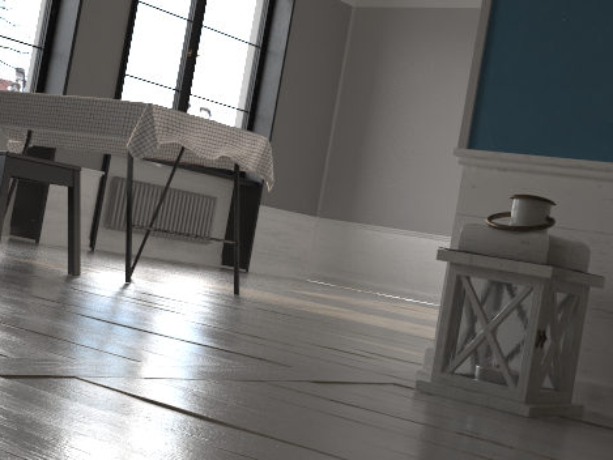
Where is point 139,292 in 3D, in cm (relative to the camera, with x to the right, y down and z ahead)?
(-65, 24, 454)

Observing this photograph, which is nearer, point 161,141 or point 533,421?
point 533,421

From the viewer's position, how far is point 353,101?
35.4 ft

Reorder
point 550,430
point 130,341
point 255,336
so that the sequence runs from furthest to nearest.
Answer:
point 255,336, point 130,341, point 550,430

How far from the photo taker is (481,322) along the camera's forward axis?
2535mm

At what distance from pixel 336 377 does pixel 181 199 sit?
285 inches

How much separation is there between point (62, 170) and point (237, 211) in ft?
3.40

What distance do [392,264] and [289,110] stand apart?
65.5 inches

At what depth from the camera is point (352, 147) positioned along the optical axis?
10737 mm

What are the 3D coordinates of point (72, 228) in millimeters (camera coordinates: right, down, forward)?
(-980, -9, 4899)

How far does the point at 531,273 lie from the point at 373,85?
8357 millimetres

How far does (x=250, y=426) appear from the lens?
170 centimetres

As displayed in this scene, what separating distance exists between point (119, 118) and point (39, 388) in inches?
136

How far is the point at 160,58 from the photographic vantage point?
51.0m

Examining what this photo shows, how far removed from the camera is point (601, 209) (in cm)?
274

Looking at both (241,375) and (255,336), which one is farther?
(255,336)

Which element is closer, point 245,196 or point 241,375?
point 241,375

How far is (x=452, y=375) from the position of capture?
2.56 meters

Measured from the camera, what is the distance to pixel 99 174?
8745 millimetres

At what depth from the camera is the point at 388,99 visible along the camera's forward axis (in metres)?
10.5

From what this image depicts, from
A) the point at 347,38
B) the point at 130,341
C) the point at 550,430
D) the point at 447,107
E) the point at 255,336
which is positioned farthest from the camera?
the point at 347,38

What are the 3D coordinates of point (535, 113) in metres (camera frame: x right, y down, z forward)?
(0.57, -0.29, 2.88)

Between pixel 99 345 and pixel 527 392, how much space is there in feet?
2.97
